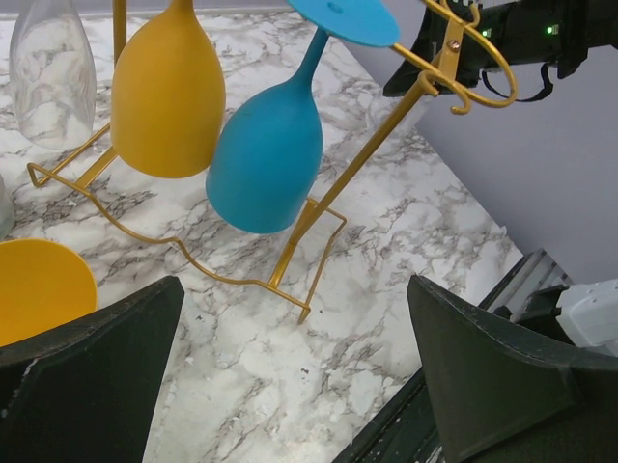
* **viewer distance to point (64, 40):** 25 centimetres
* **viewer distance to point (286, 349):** 45 centimetres
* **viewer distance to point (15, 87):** 27 centimetres
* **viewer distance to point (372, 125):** 74 centimetres
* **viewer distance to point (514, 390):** 7 centimetres
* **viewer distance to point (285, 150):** 25 centimetres
